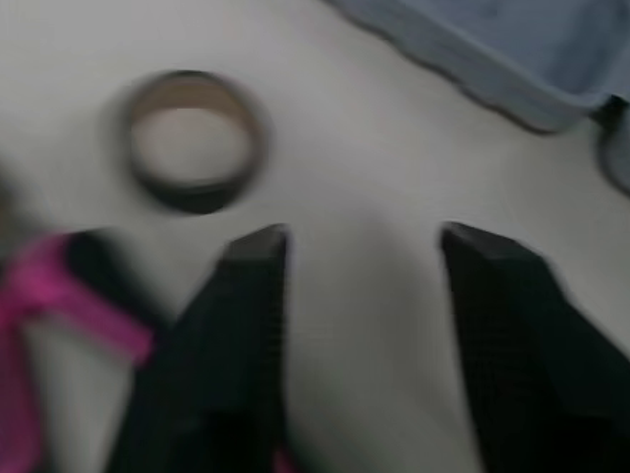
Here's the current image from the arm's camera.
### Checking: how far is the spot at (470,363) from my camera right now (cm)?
8.5 centimetres

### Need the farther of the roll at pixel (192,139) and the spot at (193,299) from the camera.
The roll at pixel (192,139)

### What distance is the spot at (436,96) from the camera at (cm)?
18.5 centimetres

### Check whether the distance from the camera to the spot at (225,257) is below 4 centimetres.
No

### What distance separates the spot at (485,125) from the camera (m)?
0.184 metres

